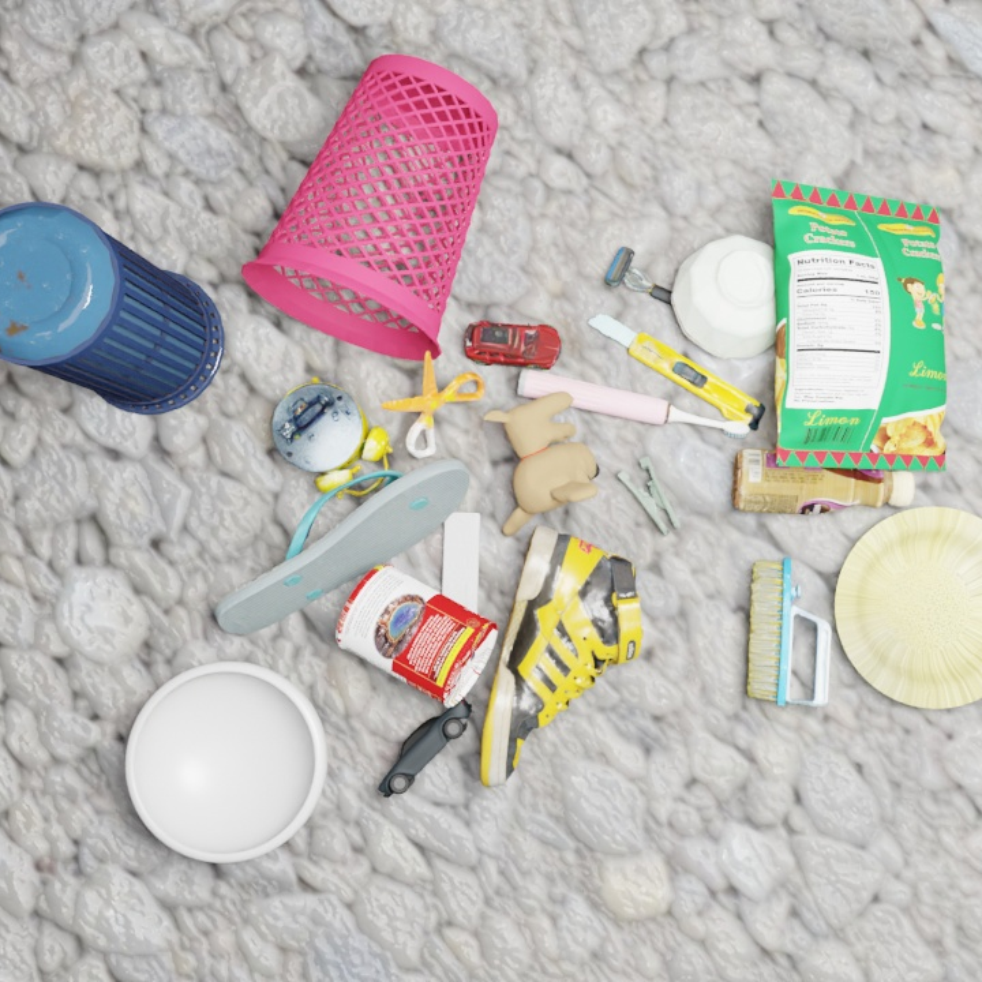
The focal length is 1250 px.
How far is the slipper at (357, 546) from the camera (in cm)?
114.8
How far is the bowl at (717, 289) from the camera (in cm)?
116.2
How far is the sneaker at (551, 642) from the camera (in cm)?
113.6
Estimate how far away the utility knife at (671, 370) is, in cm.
119.3
